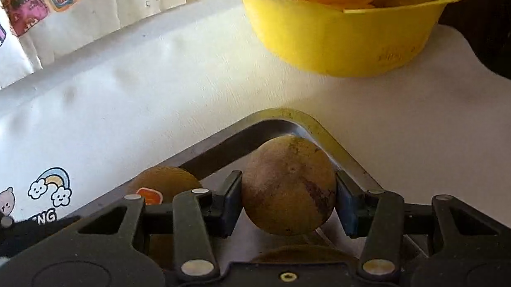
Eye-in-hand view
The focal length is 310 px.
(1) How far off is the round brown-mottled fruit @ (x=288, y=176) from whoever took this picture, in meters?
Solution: Around 0.117 m.
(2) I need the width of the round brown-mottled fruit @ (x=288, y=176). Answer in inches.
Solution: Around 1.5 in, I'd say.
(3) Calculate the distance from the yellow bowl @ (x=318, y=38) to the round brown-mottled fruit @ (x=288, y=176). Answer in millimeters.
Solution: Approximately 114 mm.
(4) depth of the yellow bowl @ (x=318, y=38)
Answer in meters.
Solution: Maybe 0.203 m.
